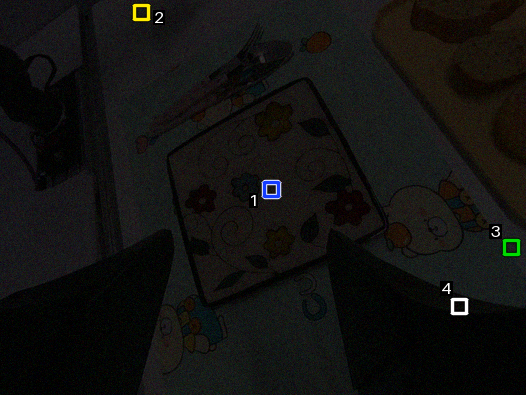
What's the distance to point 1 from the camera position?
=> around 0.366 meters
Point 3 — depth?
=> around 0.273 meters
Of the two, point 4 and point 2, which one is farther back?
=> point 2
